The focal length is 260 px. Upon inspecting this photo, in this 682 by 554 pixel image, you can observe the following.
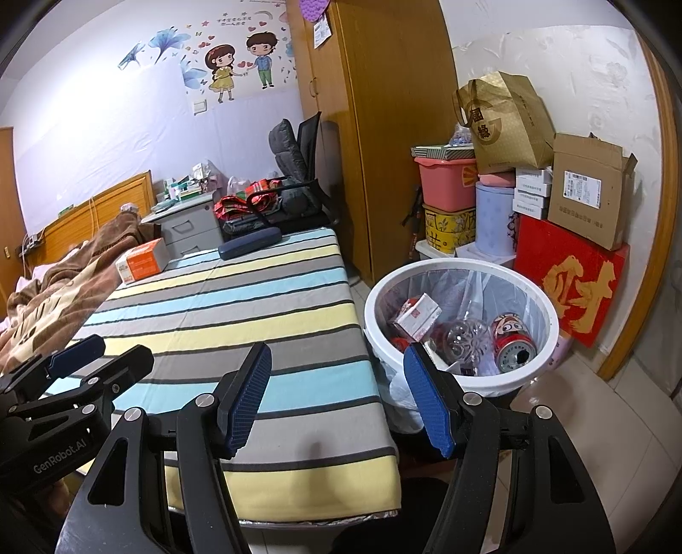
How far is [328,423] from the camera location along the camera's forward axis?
19.1cm

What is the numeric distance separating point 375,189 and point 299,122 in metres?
0.910

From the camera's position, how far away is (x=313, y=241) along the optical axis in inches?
21.35

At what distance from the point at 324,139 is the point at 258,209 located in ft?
1.665

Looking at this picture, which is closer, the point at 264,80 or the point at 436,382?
the point at 436,382

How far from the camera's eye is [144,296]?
1.450 feet

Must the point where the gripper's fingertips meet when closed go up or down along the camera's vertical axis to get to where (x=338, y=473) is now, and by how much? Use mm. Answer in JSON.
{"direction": "down", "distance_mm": 99}

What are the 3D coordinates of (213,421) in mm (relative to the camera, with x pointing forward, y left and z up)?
(69, 38, -44)

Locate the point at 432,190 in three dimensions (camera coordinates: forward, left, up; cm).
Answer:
(92.3, -38.0, 35.8)

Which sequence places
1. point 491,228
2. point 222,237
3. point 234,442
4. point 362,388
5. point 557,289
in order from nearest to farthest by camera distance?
point 234,442, point 362,388, point 557,289, point 491,228, point 222,237

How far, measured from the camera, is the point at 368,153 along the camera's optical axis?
900mm

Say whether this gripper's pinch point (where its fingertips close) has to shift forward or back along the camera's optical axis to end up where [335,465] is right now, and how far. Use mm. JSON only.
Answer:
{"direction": "forward", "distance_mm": 27}

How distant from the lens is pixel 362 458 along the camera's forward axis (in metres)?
0.159

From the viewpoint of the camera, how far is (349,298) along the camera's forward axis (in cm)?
34.4

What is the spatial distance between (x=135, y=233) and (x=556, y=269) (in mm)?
1636

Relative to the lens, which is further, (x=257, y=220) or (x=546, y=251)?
(x=257, y=220)

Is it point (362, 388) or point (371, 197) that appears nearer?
point (362, 388)

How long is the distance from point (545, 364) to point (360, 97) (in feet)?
3.196

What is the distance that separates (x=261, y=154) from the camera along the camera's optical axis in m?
1.481

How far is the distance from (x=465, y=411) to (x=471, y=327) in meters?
0.232

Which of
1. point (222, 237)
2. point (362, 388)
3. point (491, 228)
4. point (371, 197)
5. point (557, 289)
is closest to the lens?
point (362, 388)

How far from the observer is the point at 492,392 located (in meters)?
0.179

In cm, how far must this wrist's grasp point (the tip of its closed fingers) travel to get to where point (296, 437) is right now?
10.6

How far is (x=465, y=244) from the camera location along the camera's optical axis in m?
0.965

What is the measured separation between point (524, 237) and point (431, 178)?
41.2 cm

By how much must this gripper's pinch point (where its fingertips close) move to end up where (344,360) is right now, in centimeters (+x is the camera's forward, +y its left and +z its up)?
(12.2, -0.9, -4.0)

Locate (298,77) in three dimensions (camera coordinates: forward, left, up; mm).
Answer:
(1245, 218, 1267)
